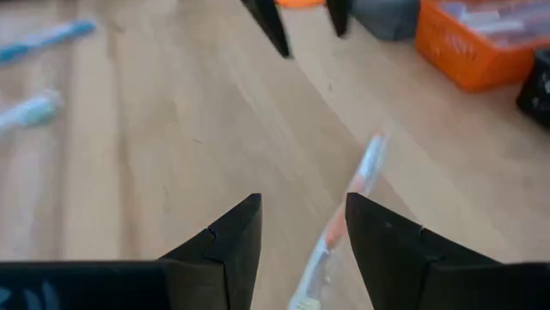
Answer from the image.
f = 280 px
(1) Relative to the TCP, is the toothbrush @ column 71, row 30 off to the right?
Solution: No.
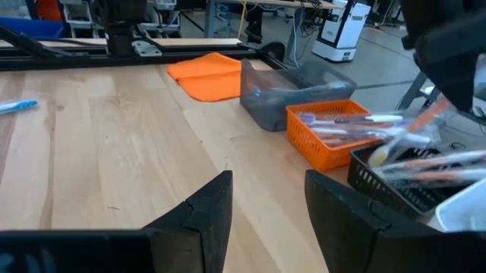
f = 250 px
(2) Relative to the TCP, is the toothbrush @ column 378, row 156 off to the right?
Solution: Yes.
